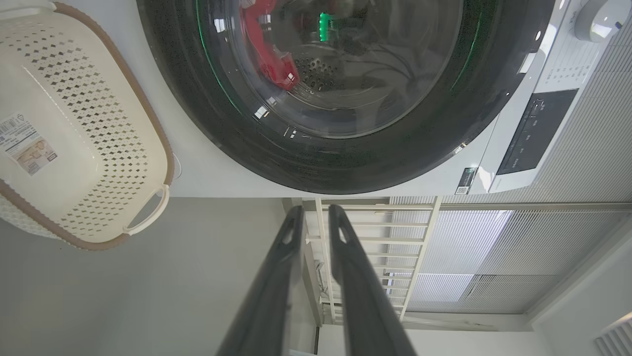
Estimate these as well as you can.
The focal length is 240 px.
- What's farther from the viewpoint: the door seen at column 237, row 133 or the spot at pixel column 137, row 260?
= spot at pixel column 137, row 260
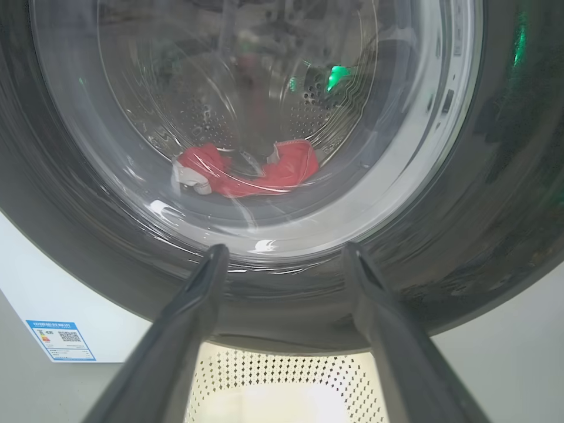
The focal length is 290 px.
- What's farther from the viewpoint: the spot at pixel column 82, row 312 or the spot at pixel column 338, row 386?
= spot at pixel column 338, row 386
